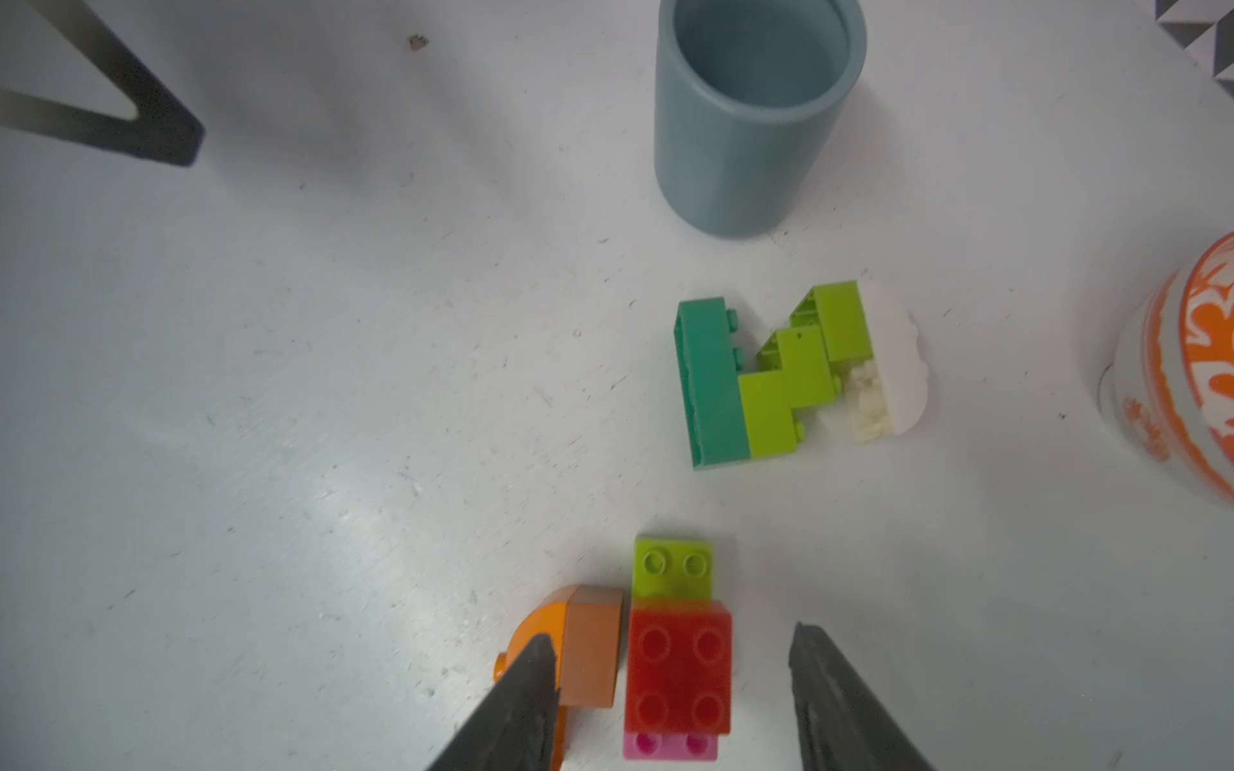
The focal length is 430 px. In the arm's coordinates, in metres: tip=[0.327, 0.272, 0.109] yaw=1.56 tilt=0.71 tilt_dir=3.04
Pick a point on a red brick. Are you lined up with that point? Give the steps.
Red brick: at (679, 668)
Spot straight below the gripper: (651, 612)
Gap right in the picture ~ 0.008 m
Gap up in the picture ~ -0.015 m
Picture right, in the arm's axes = (cos(yaw), sin(yaw)) = (cos(1.56), sin(1.56)) = (0.011, 1.000)
Picture up, in the arm's axes = (-sin(yaw), cos(yaw)) = (-1.000, 0.011)
Move = gap right * picture right + gap up * picture up = 0.008 * (0.011, 1.000) + (-0.015) * (-1.000, 0.011) = (0.015, 0.008) m
Goal = tip + move = (0.327, 0.272) + (0.015, 0.008) = (0.342, 0.280) m
Length of the move = sqrt(0.015**2 + 0.008**2) = 0.017 m
Lined up (within 0.02 m)? 0.017 < 0.02, so yes
